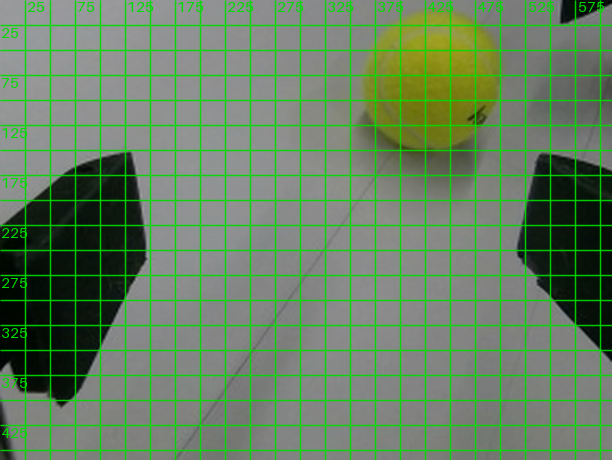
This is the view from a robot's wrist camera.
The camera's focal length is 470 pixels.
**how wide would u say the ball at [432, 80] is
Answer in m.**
0.061

